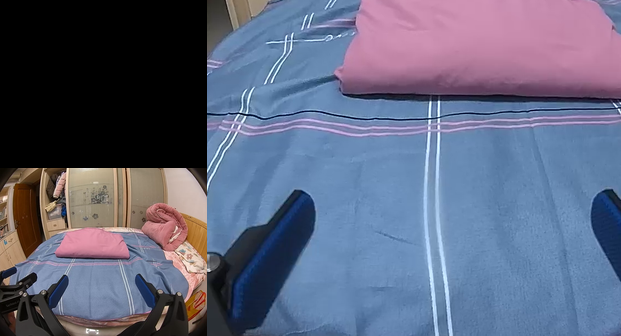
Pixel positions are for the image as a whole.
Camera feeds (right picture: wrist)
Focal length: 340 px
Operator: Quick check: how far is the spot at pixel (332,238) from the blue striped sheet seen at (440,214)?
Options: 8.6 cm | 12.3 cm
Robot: 12.3 cm
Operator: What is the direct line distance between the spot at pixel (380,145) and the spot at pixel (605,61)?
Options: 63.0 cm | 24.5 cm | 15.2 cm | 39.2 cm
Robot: 39.2 cm
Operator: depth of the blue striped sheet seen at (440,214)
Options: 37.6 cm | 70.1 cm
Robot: 37.6 cm
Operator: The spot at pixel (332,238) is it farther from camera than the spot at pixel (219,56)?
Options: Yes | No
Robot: No
